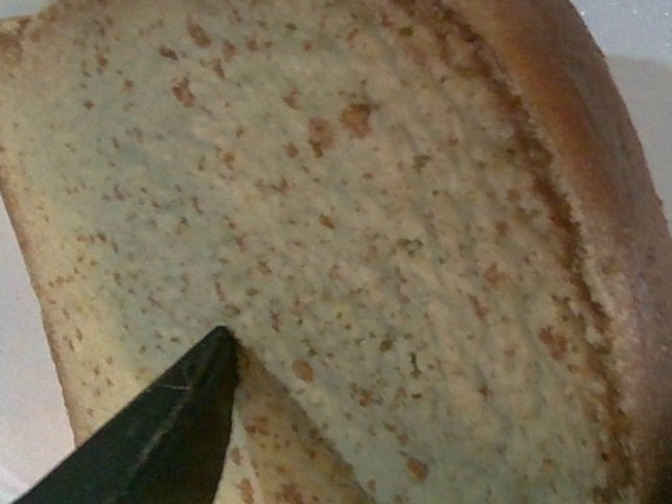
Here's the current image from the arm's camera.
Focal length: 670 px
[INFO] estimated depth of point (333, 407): 94 millimeters
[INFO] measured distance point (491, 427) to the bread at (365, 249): 25 millimeters
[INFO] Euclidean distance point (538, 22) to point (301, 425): 65 millimeters
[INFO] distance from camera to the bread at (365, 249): 80 millimeters
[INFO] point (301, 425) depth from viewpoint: 100 millimeters
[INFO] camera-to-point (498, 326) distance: 70 millimeters
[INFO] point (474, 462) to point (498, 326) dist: 19 millimeters
